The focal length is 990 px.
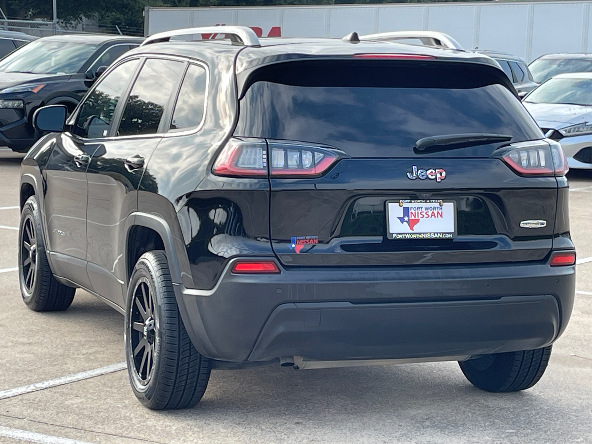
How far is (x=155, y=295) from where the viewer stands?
14.1 feet

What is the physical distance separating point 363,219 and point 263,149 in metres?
0.49

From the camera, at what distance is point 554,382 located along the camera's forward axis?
16.7 feet

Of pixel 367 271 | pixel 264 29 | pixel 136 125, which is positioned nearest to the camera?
pixel 367 271

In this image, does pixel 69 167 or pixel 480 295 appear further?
pixel 69 167

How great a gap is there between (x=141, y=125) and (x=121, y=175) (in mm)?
279

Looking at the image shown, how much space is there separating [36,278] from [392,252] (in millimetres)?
3064

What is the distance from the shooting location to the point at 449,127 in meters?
4.19

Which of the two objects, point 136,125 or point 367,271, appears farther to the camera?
point 136,125

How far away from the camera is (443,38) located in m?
5.28

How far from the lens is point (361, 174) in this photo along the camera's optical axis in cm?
397

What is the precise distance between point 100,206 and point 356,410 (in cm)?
171

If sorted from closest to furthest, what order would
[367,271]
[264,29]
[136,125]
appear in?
1. [367,271]
2. [136,125]
3. [264,29]

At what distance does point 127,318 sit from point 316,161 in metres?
1.32

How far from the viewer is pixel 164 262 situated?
4.33m

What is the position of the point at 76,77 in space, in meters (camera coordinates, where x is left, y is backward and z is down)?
(3.32, -14.85, -2.17)

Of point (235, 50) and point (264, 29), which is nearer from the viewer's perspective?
point (235, 50)

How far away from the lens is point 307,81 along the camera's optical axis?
4.13 m

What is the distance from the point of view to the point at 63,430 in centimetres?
412

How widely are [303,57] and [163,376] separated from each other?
4.86 feet

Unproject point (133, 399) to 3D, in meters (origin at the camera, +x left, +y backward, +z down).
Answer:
(0.76, -4.60, 0.83)

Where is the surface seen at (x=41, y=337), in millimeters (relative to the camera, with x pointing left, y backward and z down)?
(1478, -5734, 673)

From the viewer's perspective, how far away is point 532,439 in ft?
13.7
